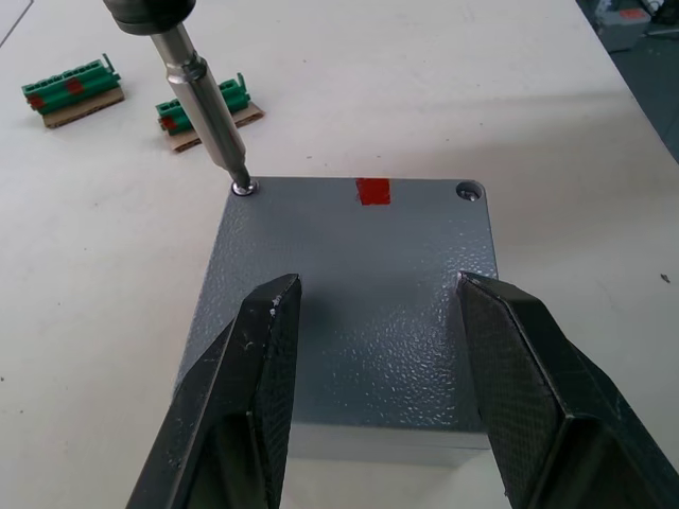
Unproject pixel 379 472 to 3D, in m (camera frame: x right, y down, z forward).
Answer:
(0.013, 0.070, 0.130)

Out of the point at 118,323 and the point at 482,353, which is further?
the point at 118,323

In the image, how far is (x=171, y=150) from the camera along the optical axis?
0.217m

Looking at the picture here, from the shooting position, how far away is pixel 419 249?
110mm

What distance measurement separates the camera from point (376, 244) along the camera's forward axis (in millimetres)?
112

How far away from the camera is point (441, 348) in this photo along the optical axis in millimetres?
95

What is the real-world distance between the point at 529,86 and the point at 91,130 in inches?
9.76

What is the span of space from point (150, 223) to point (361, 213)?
0.118 meters

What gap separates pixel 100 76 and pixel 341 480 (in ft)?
0.780

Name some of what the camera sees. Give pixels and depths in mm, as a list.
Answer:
- screw (246, 191): 122 mm
- lid (350, 286): 105 mm

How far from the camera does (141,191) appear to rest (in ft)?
0.663

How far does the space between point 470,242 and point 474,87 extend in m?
0.163

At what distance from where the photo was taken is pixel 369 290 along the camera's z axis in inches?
4.10

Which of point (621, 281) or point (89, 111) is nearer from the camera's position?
point (621, 281)

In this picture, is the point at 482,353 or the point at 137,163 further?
the point at 137,163

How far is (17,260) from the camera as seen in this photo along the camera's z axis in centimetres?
18.3

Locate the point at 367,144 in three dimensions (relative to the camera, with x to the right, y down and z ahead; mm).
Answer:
(15, -55, 215)

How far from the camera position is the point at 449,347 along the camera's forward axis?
9.5cm
